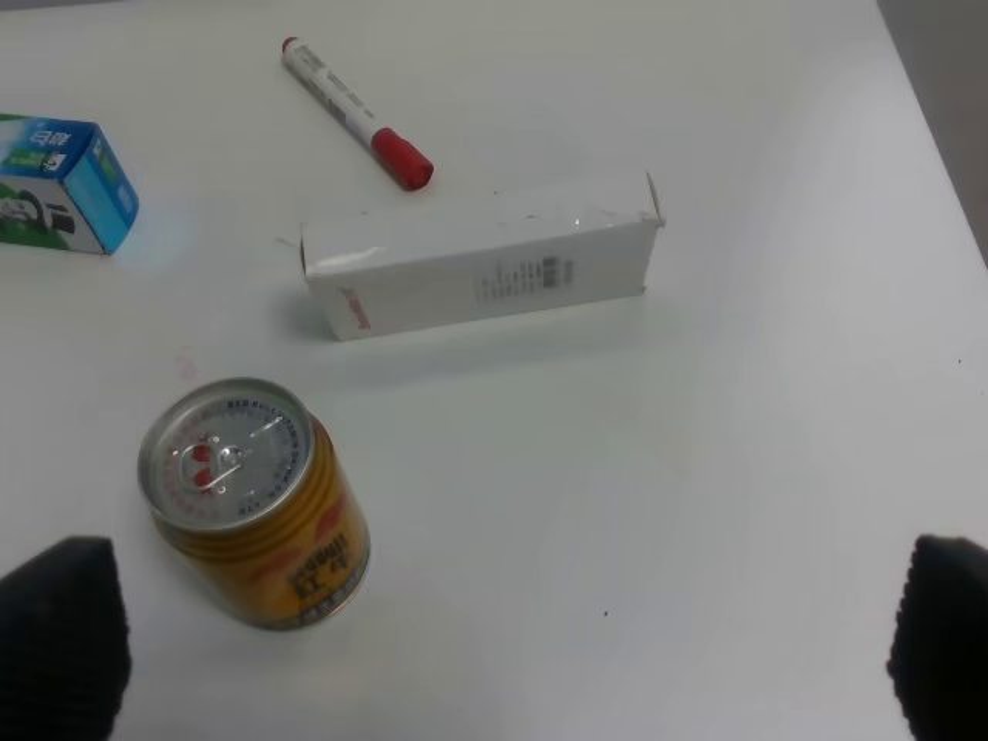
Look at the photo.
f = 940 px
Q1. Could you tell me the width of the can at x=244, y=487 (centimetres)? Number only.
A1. 6.1

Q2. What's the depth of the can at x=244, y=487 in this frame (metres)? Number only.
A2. 0.313

